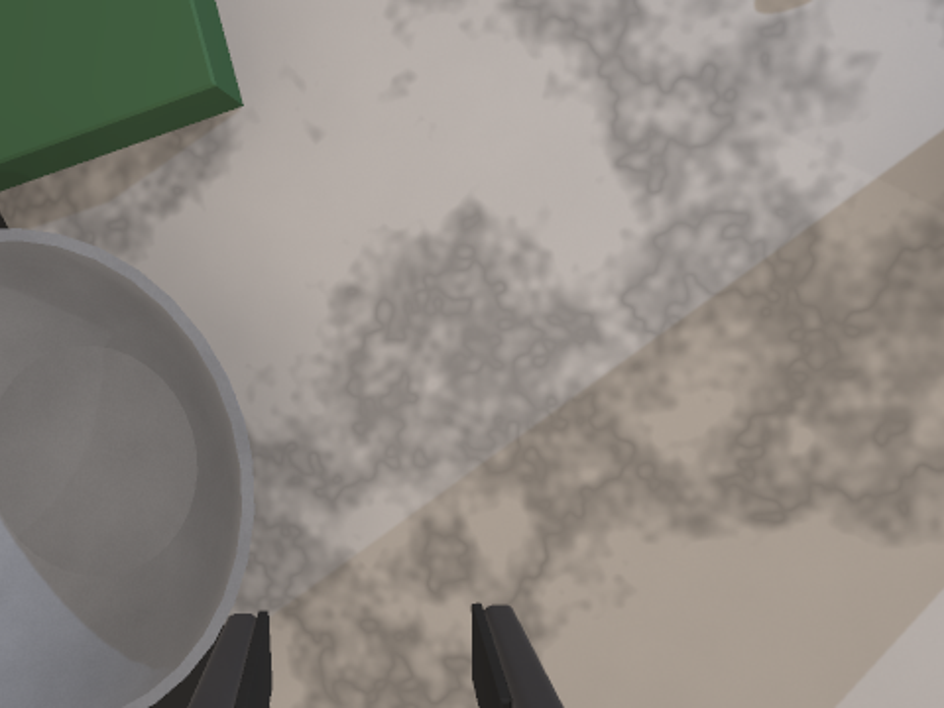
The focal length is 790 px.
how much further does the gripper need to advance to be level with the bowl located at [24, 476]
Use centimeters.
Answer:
About 10.0 cm.
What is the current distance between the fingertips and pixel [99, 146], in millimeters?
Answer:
About 156 mm.
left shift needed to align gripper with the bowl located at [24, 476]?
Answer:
Yes.
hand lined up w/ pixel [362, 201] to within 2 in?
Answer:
No.
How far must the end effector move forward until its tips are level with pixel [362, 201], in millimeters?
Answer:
About 92 mm.
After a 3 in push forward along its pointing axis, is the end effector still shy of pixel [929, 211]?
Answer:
No.
